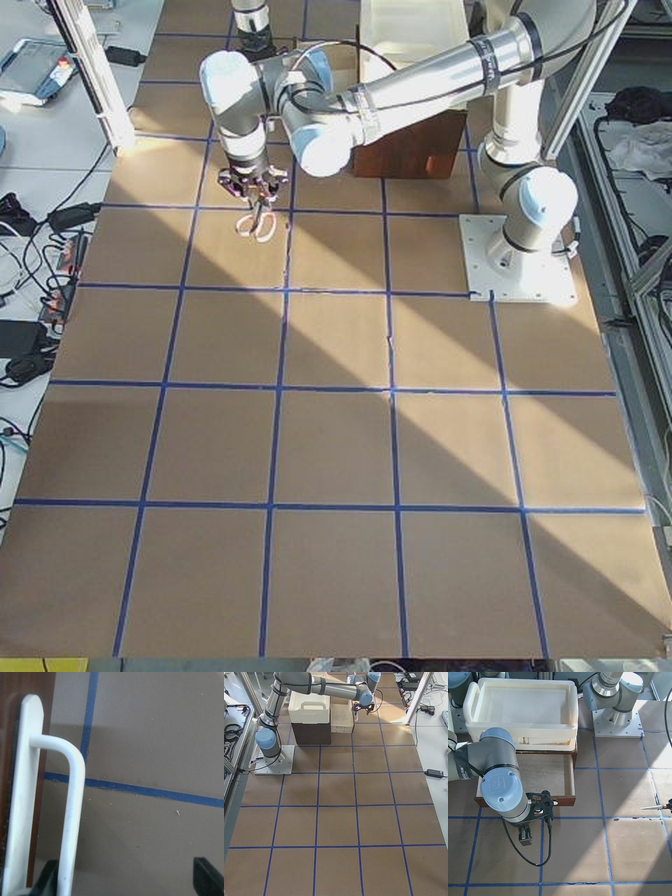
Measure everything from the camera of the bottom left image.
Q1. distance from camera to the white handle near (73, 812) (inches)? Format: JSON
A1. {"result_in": 4.4}

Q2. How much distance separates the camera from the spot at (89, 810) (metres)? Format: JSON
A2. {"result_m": 0.258}

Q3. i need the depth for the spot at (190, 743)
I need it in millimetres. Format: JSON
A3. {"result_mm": 246}

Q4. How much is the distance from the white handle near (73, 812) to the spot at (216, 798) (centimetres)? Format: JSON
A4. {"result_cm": 19.1}

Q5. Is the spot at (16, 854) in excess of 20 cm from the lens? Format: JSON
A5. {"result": false}

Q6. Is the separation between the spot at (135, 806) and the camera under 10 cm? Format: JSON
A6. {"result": false}

